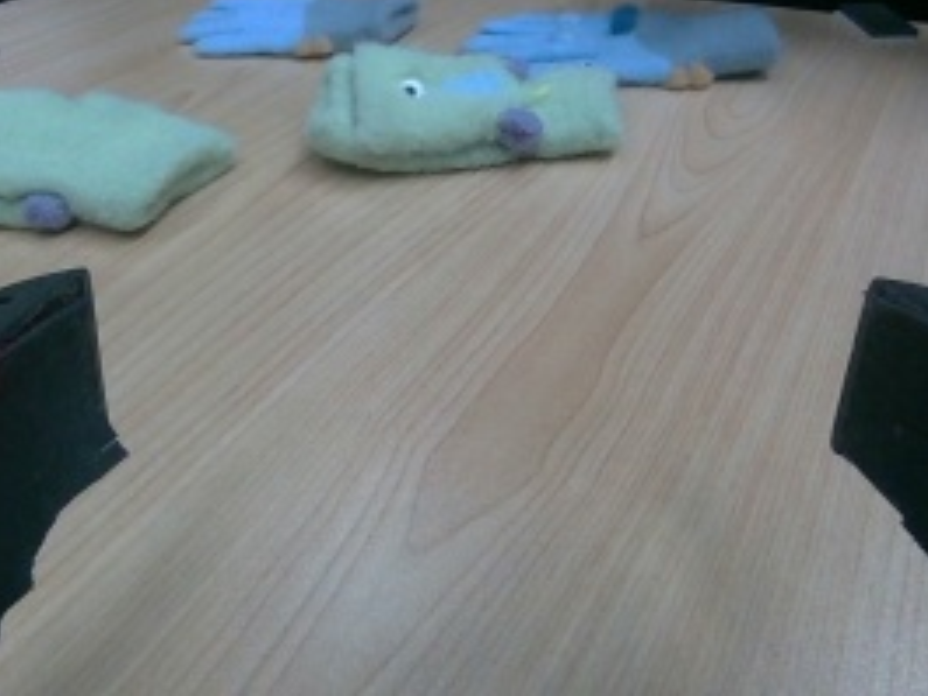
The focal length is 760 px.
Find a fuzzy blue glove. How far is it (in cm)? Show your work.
Location: (670, 50)
Edge pixels: (471, 40), (779, 49)
Size in the image = √((779 - 471)² + (49 - 40)²) = 308 px
True size ≈ 13.5 cm
Distance from the camera = focal length · true size / size in the image = 760 · 13.5 / 308 = 33.3 cm
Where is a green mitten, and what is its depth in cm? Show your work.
Location: (418, 110)
Edge pixels: (318, 100), (618, 133)
Size in the image = √((618 - 318)² + (133 - 100)²) = 302 px
True size ≈ 10.9 cm
Distance from the camera = focal length · true size / size in the image = 760 · 10.9 / 302 = 27.4 cm
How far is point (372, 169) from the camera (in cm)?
28.0
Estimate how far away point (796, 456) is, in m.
0.16
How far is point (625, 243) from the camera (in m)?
0.23
